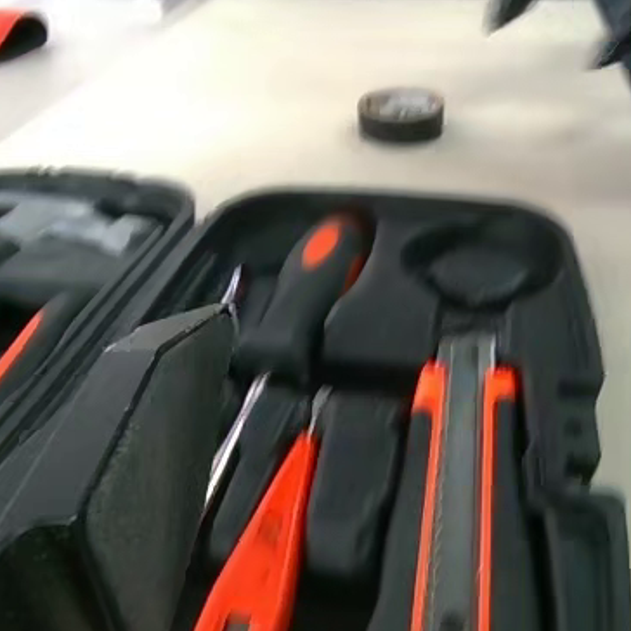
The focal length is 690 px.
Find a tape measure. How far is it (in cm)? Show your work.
Location: (404, 113)
Edge pixels: (359, 115), (442, 115)
Size in pixels = 442 - 359 = 83 px
Physical size ≈ 4.8 cm
Distance from the camera = focal length × physical size / size in pixels = 690 × 4.8 / 83 = 39.9 cm
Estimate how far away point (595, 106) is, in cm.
43.1
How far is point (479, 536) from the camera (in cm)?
15.8
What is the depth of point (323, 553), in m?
0.158
